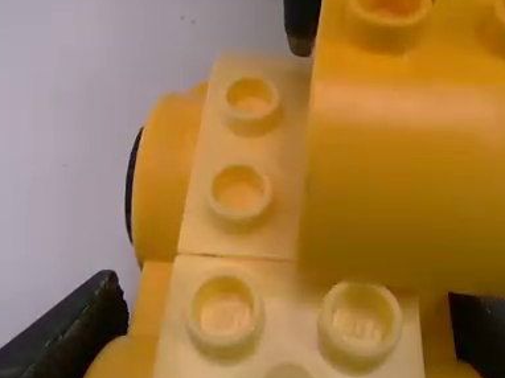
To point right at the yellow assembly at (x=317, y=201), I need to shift 0cm right and 4cm up.
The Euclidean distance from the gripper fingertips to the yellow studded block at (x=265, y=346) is 4cm.
